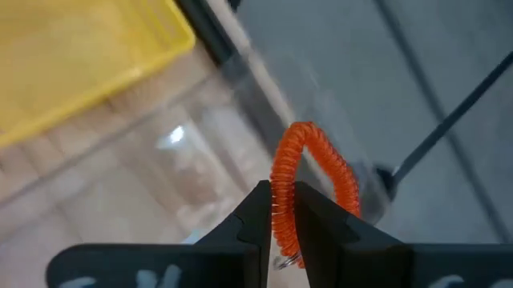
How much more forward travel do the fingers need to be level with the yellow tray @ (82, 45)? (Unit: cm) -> 12.4 cm
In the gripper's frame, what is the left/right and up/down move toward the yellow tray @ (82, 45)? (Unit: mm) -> Left by 151 mm, then up by 58 mm
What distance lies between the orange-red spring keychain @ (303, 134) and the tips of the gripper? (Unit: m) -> 0.024 m
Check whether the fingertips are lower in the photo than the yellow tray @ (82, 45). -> Yes
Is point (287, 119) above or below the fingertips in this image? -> Above
